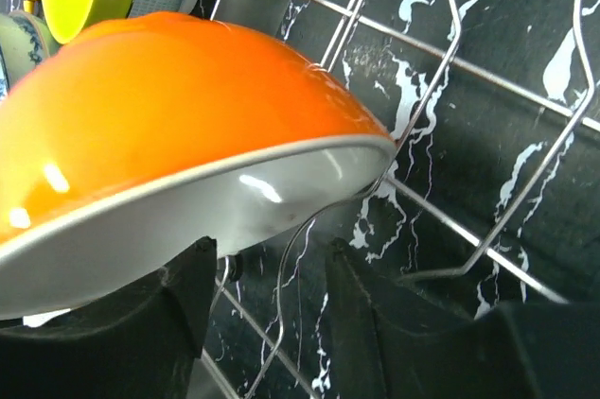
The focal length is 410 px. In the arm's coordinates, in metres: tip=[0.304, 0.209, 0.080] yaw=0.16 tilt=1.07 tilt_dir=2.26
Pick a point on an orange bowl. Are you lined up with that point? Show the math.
Orange bowl: pixel (176, 136)
Where the gripper would land if lowered vertically: (368, 232)
Error right in the picture ≈ 0.029 m, after correcting for the viewing angle (in raw pixels, the point is left of the landing spot)
Error up in the picture ≈ 0.032 m
Picture right, in the arm's axes = (cos(yaw), sin(yaw)) = (cos(0.16), sin(0.16)) = (0.987, 0.159)
Picture up, in the arm's axes = (-sin(yaw), cos(yaw)) = (-0.159, 0.987)
Move = error right × picture right + error up × picture up = 0.029 × (0.987, 0.159) + 0.032 × (-0.159, 0.987) = (0.024, 0.036) m
New position = tip + move = (0.304, 0.209) + (0.024, 0.036) = (0.328, 0.245) m
Length of the move = √(0.024² + 0.036²) = 0.043 m
Lined up (within 0.02 m)? 0.043 ≥ 0.02, so no
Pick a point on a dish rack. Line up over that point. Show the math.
Dish rack: pixel (349, 11)
Where the gripper would land if lowered vertically: (368, 232)
Error right in the picture ≈ -0.008 m
Error up in the picture ≈ 0.109 m
Picture right, in the arm's axes = (cos(yaw), sin(yaw)) = (cos(0.16), sin(0.16)) = (0.987, 0.159)
Picture up, in the arm's axes = (-sin(yaw), cos(yaw)) = (-0.159, 0.987)
Move = error right × picture right + error up × picture up = -0.008 × (0.987, 0.159) + 0.109 × (-0.159, 0.987) = (-0.025, 0.106) m
New position = tip + move = (0.304, 0.209) + (-0.025, 0.106) = (0.279, 0.315) m
Length of the move = √((-0.025)² + 0.106²) = 0.109 m
Lined up already (within 0.02 m)? 0.109 ≥ 0.02, so no
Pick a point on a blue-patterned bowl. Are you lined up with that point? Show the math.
Blue-patterned bowl: pixel (12, 40)
Where the gripper would land if lowered vertically: (368, 232)
Error right in the picture ≈ -0.184 m
Error up in the picture ≈ 0.114 m
Picture right, in the arm's axes = (cos(yaw), sin(yaw)) = (cos(0.16), sin(0.16)) = (0.987, 0.159)
Picture up, in the arm's axes = (-sin(yaw), cos(yaw)) = (-0.159, 0.987)
Move = error right × picture right + error up × picture up = -0.184 × (0.987, 0.159) + 0.114 × (-0.159, 0.987) = (-0.200, 0.083) m
New position = tip + move = (0.304, 0.209) + (-0.200, 0.083) = (0.104, 0.292) m
Length of the move = √((-0.200)² + 0.083²) = 0.217 m
Lined up (within 0.02 m)? 0.217 ≥ 0.02, so no
